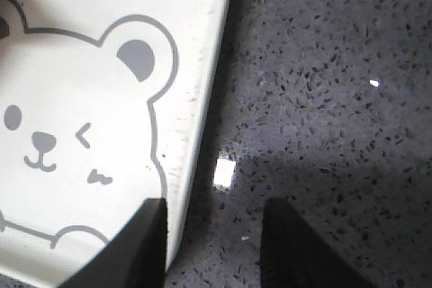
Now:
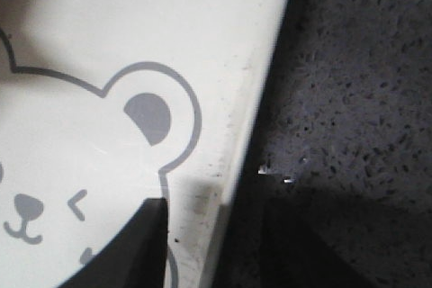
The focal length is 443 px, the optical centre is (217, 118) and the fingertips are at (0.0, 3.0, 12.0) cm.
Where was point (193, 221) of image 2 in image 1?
[176, 138]
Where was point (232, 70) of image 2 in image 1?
[200, 15]
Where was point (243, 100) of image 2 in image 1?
[210, 37]
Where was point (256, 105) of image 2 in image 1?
[221, 42]
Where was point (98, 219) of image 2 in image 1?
[101, 145]
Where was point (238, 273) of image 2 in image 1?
[213, 178]
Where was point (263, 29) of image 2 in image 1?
out of view
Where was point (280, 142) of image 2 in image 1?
[241, 71]
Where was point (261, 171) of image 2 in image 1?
[227, 96]
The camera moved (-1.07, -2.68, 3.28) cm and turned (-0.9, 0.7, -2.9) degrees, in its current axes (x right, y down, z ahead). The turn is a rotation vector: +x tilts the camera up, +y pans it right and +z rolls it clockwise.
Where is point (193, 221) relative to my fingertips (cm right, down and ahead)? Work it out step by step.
Same point in image 1: (176, 138)
Lens distortion: small
Corrected for the turn = (176, 138) rotated by (0.9, -0.7, 2.9) degrees = (170, 129)
Parallax in y = 129 - 221 = -92 px
Pixels from centre = 129 - 118 = 11 px
Depth = (focal length · move down - pixels from centre · move ahead) / parallax = (443 · (-2.68) - 11 · 3.28) / (-92) = (-1187.24 - 36.08) / (-92) = -1223.32 / (-92) = 13.3 cm
Right of the camera = (x - centre x) · depth / focal length = (193 - 217) · 13.3 / 443 = -0.7 cm
Down from the camera = (y - centre y) · depth / focal length = (221 - 118) · 13.3 / 443 = 3.1 cm
Offset = (right, down, depth) - fingertips = (-0.7, 3.1, 13.3) - (0.0, 3.0, 12.0) = (-0.7, 0.1, 1.3) cm
Between the fingers? maybe
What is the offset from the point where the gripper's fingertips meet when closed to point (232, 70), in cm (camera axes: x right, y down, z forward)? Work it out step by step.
Same point in image 1: (200, 15)
Lens distortion: small
Corrected for the turn = (200, 15) rotated by (0.9, -0.7, 2.9) degrees = (200, 7)
Parallax in y = 7 - 70 = -63 px
Pixels from centre = 7 - 118 = -111 px
Depth = (focal length · move down - pixels from centre · move ahead) / parallax = (443 · (-2.68) - (-111) · 3.28) / (-63) = (-1187.24 - (-364.08)) / (-63) = -823.16 / (-63) = 13.1 cm
Right of the camera = (x - centre x) · depth / focal length = (232 - 217) · 13.1 / 443 = 0.4 cm
Down from the camera = (y - centre y) · depth / focal length = (70 - 118) · 13.1 / 443 = -1.4 cm
Offset = (right, down, depth) - fingertips = (0.4, -1.4, 13.1) - (0.0, 3.0, 12.0) = (0.4, -4.4, 1.1) cm
Between the fingers? no
